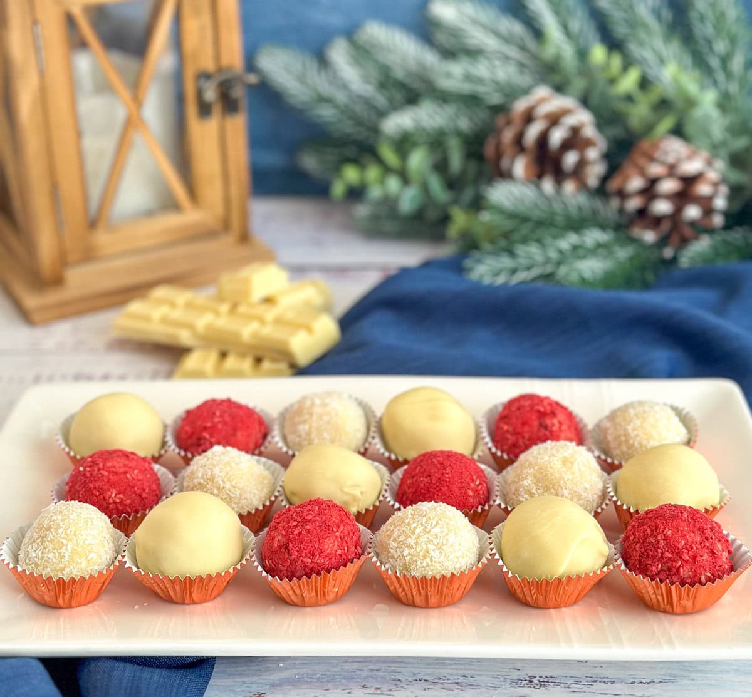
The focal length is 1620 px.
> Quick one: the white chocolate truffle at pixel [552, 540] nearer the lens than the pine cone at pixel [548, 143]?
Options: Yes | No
Yes
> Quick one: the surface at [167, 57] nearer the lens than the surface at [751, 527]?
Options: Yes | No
No
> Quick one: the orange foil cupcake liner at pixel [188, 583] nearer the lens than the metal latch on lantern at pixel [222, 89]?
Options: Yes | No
Yes
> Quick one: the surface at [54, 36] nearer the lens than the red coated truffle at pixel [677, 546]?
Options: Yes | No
No
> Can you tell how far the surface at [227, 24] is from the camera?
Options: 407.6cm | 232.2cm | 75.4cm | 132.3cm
75.4cm
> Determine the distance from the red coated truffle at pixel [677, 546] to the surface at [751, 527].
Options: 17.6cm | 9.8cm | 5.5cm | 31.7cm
5.5cm
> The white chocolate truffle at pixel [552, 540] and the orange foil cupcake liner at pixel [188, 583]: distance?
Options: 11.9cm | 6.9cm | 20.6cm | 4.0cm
11.9cm
